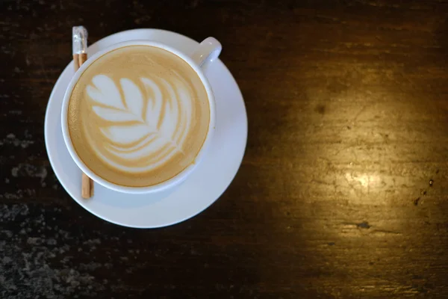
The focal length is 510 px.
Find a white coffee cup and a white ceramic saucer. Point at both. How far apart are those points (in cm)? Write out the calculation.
White coffee cup: pixel (198, 67), depth ≈ 35.1 cm
White ceramic saucer: pixel (181, 193), depth ≈ 37.3 cm
Offset in the image plane ≈ 9.0 cm
Depth offset = 37.3 - 35.1 = 2.2 cm
Distance = √(offset in the image plane² + depth offset²) = √(9.0² + 2.2²) = 9.3 cm
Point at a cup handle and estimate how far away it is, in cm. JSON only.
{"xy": [207, 52], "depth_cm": 35.5}
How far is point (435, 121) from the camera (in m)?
0.419
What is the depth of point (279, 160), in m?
0.414
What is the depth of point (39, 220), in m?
0.406
